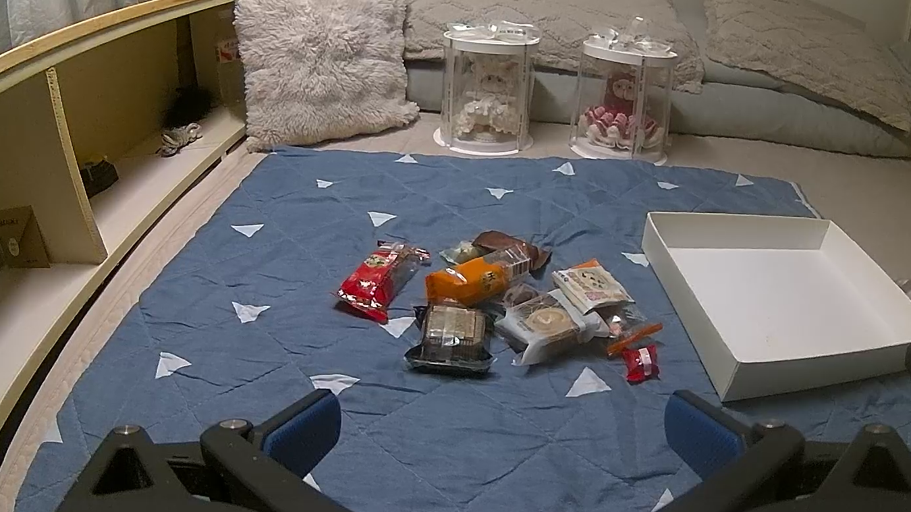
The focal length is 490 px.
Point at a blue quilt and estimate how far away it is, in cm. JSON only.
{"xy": [238, 329], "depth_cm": 43.3}
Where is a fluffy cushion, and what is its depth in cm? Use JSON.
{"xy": [319, 31], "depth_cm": 75.6}
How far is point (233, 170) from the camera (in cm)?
72.4
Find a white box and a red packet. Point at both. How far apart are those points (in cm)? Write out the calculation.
White box: pixel (784, 305), depth ≈ 53.5 cm
Red packet: pixel (373, 284), depth ≈ 48.6 cm
Difference in the image plane ≈ 47.6 cm
Depth difference = 53.5 - 48.6 = 4.9 cm
Total distance = sqrt(difference in the image plane^2 + depth difference^2) = sqrt(47.6^2 + 4.9^2) = 47.9 cm
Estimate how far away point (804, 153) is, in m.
1.056
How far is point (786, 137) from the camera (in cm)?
108.3
